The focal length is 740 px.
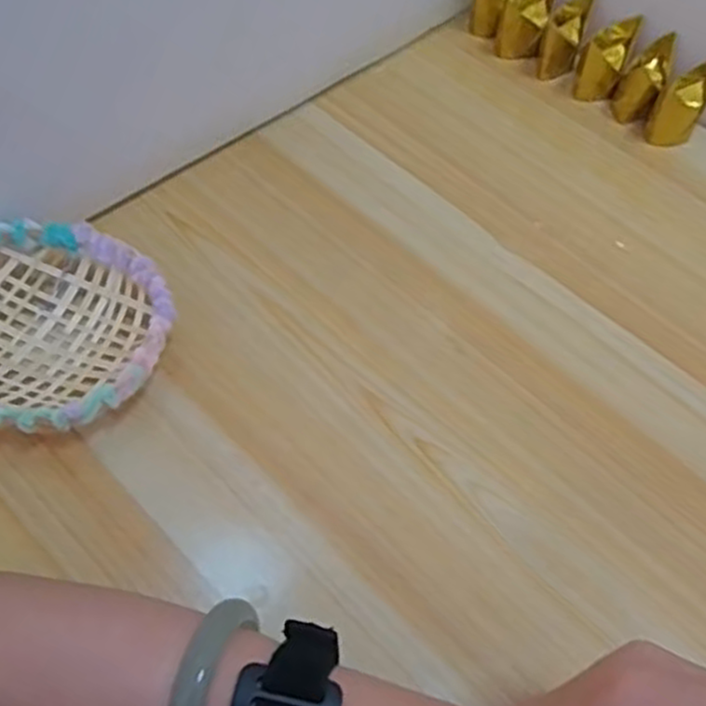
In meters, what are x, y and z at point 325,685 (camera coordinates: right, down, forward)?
(-0.009, 0.111, 0.243)

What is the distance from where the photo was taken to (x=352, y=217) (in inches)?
18.65

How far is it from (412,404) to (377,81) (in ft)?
0.91

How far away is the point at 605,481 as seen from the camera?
37.3 centimetres

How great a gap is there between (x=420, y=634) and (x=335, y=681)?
8.2 cm

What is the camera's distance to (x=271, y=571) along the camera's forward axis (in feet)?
1.07

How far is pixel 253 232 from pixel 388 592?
9.36 inches

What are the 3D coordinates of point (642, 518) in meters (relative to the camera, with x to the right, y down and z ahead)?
(0.142, 0.081, 0.360)

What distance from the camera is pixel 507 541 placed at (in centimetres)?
34.9

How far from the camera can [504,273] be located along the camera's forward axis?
0.45m

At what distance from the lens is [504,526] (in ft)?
1.16

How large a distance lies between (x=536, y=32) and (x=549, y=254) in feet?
0.69

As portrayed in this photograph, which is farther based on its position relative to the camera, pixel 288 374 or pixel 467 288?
pixel 467 288

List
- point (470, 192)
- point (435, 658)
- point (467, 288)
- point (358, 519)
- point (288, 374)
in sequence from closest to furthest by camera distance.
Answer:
1. point (435, 658)
2. point (358, 519)
3. point (288, 374)
4. point (467, 288)
5. point (470, 192)

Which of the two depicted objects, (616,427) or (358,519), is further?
(616,427)

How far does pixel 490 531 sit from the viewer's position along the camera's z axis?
35.2 cm

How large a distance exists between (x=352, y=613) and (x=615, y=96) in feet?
1.39

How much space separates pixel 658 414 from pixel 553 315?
8.0 cm

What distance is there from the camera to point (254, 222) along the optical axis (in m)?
0.47

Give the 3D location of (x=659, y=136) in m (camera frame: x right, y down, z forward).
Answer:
(0.212, -0.149, 0.522)

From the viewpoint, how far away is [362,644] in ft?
1.03

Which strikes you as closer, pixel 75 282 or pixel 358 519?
pixel 358 519

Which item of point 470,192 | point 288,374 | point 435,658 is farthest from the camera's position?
point 470,192
